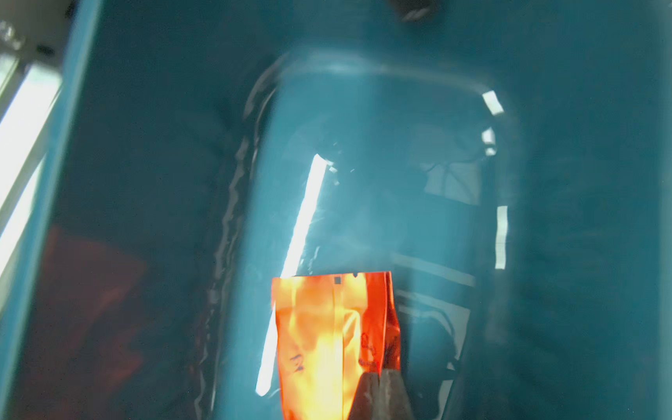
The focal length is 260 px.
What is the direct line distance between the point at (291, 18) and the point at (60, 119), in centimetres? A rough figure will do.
10
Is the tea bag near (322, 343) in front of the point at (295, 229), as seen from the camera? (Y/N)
Y
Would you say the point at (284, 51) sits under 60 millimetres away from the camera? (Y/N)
N
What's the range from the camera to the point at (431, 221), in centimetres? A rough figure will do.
14
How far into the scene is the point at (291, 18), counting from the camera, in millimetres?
137
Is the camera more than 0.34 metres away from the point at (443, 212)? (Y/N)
N
